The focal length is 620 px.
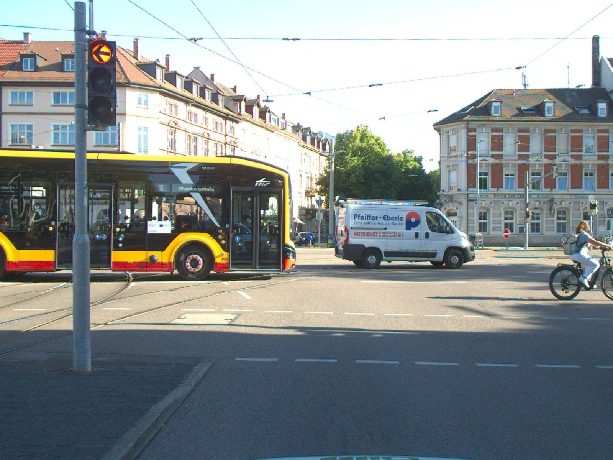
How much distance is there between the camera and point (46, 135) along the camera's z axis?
58.2 meters

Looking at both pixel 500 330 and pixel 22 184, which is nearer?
pixel 500 330

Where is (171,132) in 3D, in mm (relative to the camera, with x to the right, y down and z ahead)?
(-13380, -9226, 62363)

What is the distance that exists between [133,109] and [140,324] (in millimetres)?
52158

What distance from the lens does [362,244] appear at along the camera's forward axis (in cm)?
2141

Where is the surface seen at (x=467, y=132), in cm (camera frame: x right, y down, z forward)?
(1504, -865, 5713)

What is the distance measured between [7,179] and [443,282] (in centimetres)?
1163

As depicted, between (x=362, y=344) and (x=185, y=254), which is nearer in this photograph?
(x=362, y=344)

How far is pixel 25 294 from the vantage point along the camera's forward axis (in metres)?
13.5

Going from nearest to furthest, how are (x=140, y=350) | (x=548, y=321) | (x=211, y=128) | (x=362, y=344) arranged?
(x=140, y=350)
(x=362, y=344)
(x=548, y=321)
(x=211, y=128)

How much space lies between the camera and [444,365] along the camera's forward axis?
22.4 feet

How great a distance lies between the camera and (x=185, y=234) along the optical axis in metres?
16.6

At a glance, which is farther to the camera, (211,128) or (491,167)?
(211,128)

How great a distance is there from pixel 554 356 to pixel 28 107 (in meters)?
59.5

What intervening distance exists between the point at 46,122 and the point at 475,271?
1937 inches

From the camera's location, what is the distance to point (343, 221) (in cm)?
2134

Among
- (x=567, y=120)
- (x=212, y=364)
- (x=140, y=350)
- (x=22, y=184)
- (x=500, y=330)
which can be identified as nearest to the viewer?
(x=212, y=364)

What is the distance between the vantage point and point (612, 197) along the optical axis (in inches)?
2229

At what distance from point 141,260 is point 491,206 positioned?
46.2m

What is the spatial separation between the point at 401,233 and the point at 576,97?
47179 millimetres

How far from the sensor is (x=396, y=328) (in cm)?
920

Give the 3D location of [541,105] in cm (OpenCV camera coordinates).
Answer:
(2224, -1120, 5744)

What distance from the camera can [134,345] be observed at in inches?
297
